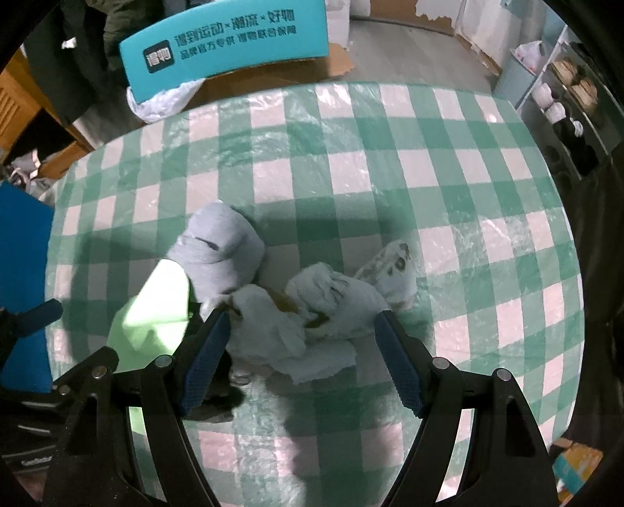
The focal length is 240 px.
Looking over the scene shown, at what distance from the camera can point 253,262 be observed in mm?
151

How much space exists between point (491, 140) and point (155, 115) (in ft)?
1.611

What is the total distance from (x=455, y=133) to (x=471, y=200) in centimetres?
7.0

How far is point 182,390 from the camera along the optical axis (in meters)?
0.062

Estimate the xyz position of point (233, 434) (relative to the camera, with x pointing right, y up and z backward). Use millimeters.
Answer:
(-51, -133, -134)

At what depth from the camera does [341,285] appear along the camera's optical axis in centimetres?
11.8

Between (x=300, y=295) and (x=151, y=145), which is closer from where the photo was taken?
(x=300, y=295)

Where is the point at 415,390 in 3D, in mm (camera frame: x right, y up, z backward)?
(38, -46, -65)

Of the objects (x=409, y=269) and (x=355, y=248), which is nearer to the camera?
(x=409, y=269)

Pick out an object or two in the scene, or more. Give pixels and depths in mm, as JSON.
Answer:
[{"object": "white socks", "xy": [312, 312], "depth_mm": 122}]

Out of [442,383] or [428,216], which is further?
[428,216]

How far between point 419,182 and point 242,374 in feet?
0.640

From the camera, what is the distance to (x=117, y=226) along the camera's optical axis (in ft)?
0.591

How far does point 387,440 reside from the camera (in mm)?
124

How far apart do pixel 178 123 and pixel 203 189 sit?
82 millimetres

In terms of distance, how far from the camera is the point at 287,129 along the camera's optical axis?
0.184m

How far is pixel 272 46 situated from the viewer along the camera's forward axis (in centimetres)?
27.2

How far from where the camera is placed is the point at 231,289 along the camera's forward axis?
0.143 metres
